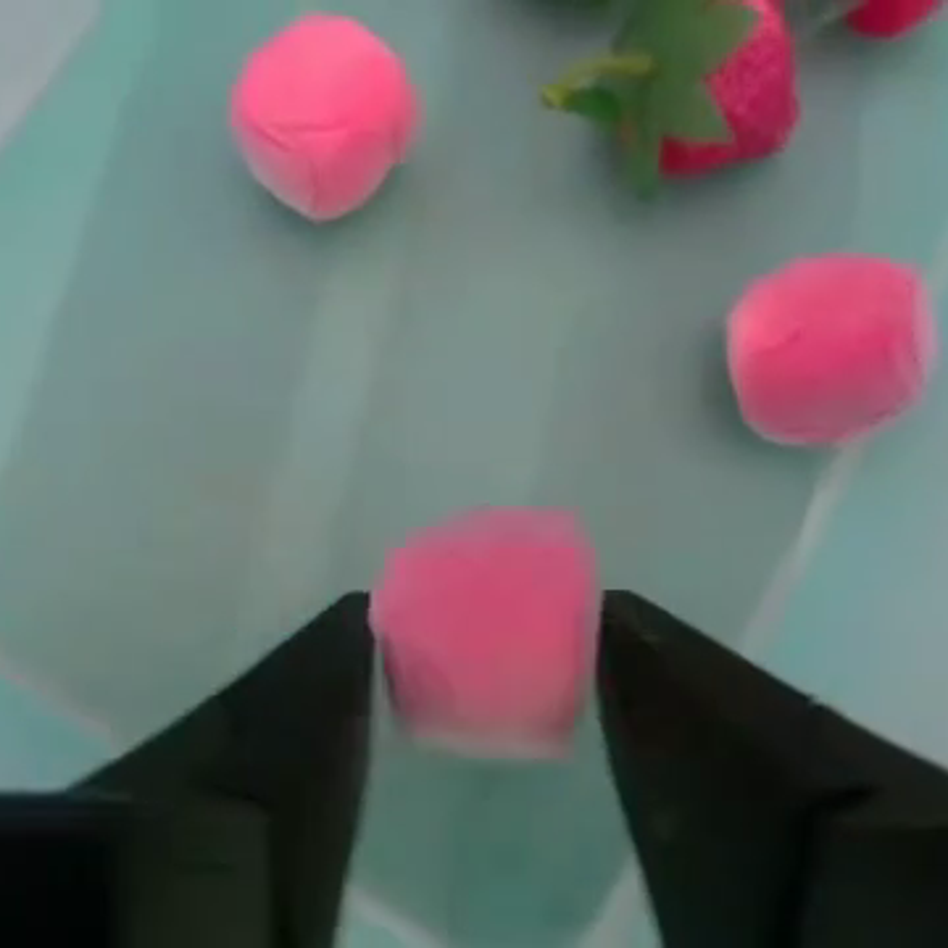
Operator: Work out how much the end effector should move sideways and vertically to point at the pink berry at [483, 628]. In inches, please.
Robot: 0.1 left; 0.1 up
